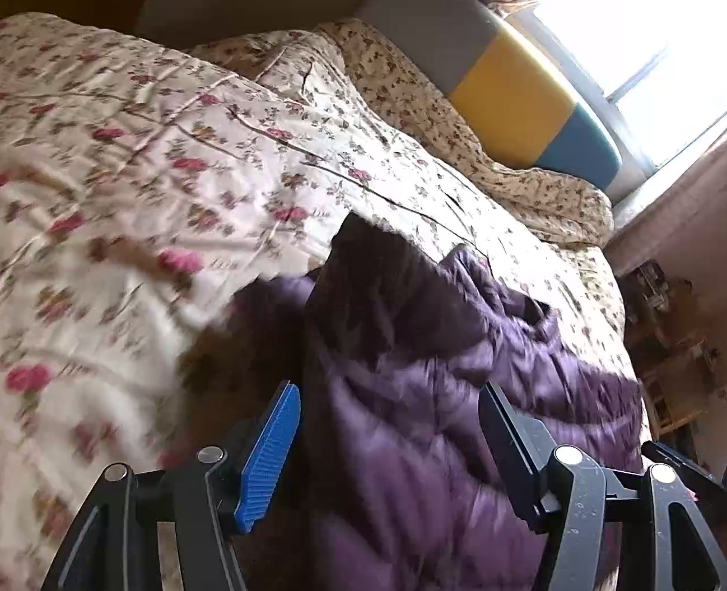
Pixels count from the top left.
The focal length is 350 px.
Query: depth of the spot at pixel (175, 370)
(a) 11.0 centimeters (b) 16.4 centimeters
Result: b
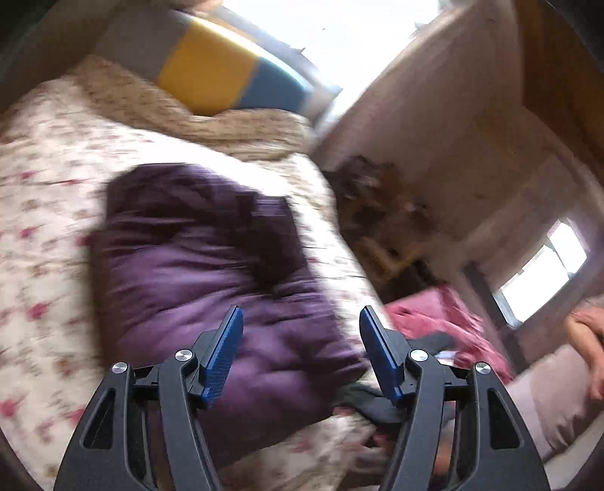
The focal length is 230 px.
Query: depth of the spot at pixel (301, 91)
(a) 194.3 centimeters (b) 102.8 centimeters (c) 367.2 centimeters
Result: b
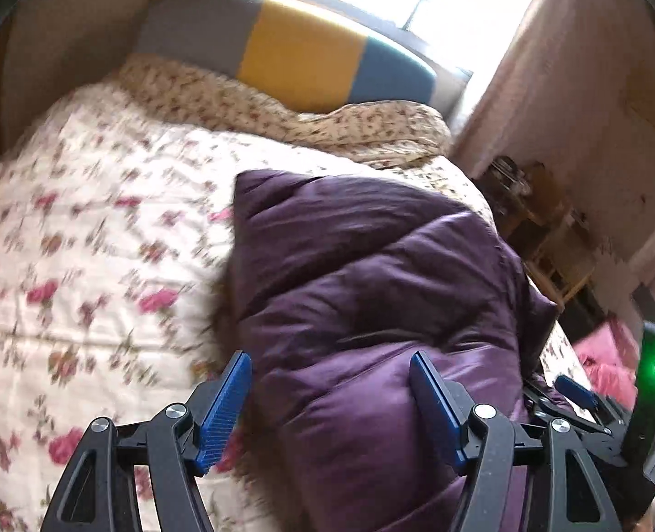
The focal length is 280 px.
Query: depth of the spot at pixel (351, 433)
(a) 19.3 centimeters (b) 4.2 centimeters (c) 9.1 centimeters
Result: c
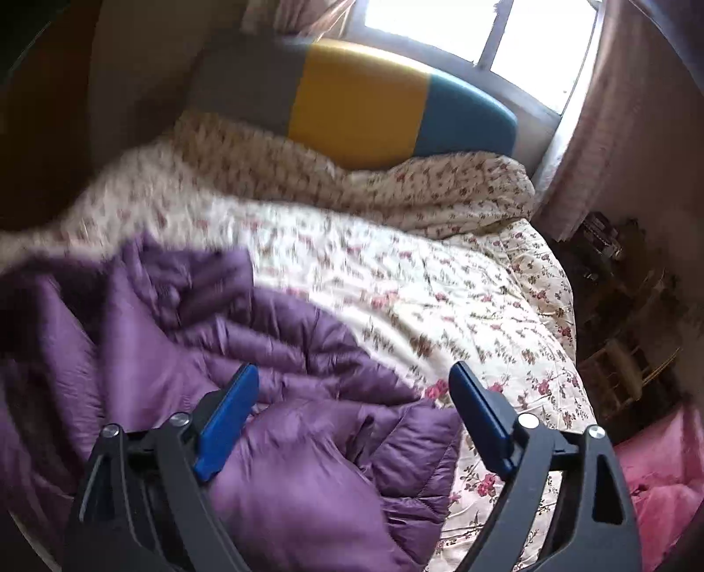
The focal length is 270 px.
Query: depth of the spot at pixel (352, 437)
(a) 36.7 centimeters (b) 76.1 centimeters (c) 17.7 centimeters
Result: c
